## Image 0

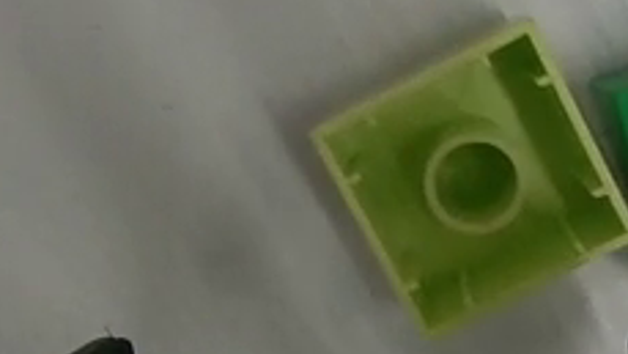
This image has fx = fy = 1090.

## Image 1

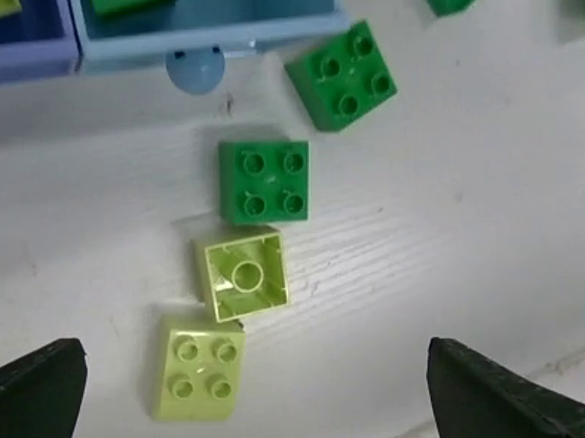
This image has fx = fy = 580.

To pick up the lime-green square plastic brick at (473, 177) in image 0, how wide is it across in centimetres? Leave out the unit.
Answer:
3.1
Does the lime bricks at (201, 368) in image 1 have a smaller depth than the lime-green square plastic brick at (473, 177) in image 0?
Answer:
No.
